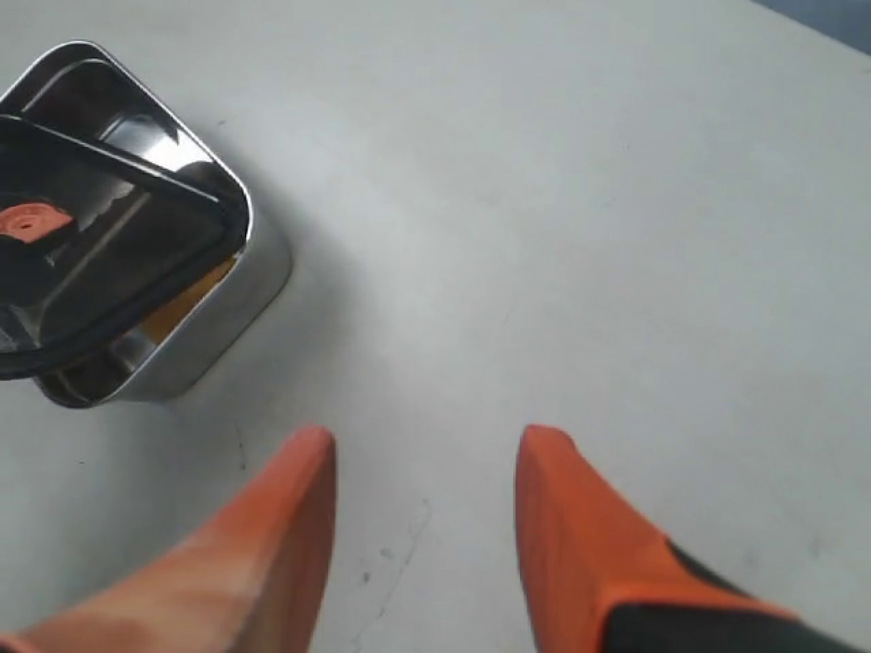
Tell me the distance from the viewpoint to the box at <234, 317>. 15.0 inches
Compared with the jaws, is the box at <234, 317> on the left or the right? left
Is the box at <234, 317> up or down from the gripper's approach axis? down
